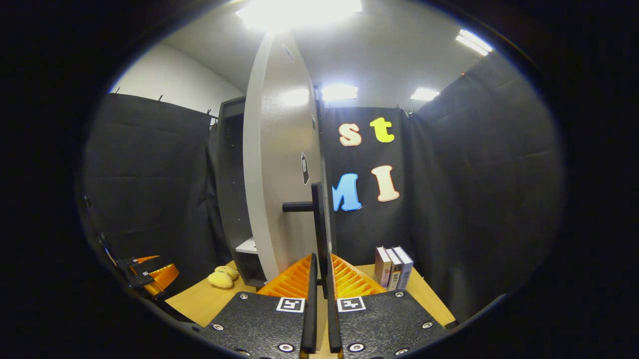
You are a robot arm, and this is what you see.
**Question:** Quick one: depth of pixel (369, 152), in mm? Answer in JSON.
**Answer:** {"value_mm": 1212}

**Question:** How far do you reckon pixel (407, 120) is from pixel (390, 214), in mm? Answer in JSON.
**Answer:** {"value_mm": 969}

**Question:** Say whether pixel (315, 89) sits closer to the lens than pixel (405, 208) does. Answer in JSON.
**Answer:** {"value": true}

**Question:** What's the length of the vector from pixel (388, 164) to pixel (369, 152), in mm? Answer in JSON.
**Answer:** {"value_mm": 179}

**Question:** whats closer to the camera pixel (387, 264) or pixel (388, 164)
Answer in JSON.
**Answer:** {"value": "pixel (387, 264)"}

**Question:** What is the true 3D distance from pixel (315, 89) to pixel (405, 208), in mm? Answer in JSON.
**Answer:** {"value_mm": 1064}

